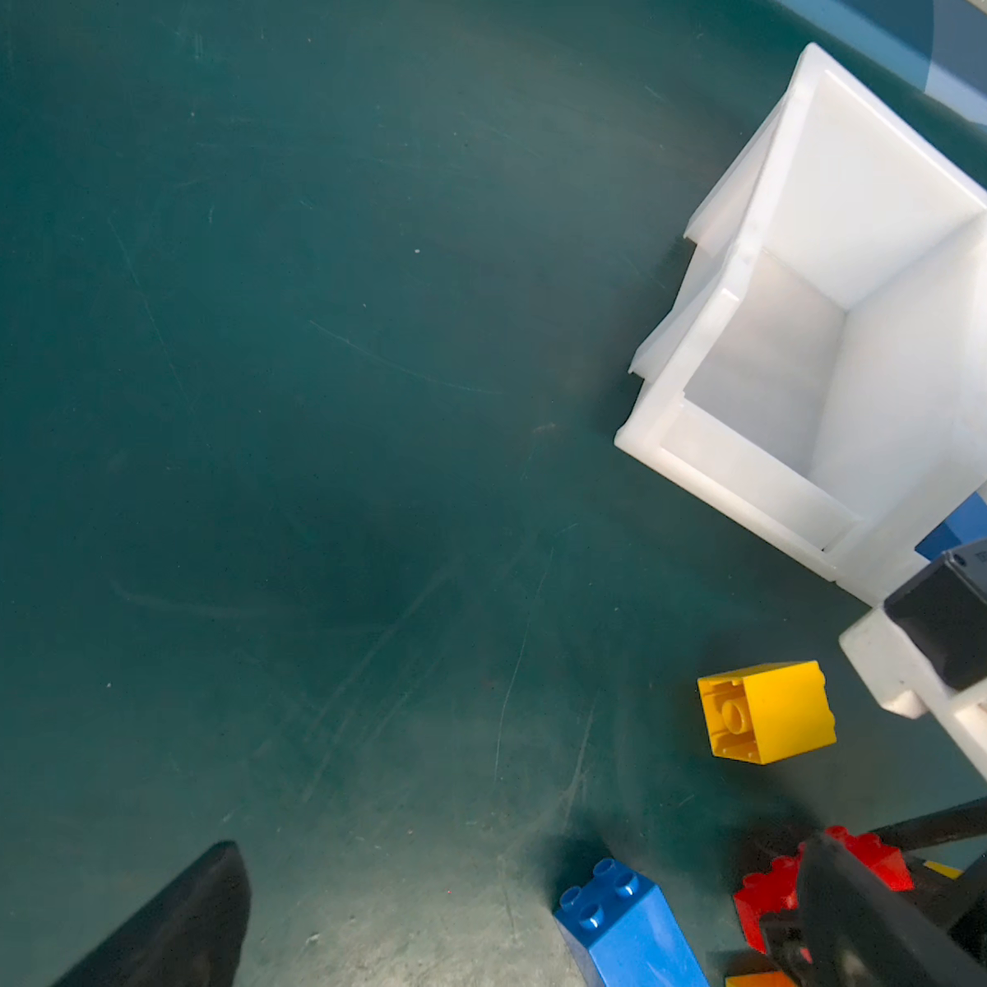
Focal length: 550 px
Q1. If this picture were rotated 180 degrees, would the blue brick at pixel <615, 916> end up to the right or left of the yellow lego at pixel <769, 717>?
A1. right

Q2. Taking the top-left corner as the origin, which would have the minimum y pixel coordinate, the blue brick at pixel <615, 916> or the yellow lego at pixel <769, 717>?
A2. the yellow lego

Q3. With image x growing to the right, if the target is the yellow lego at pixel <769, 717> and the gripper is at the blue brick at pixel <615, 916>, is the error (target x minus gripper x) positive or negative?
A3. positive

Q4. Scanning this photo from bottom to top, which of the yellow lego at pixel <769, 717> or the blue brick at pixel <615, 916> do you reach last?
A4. the yellow lego

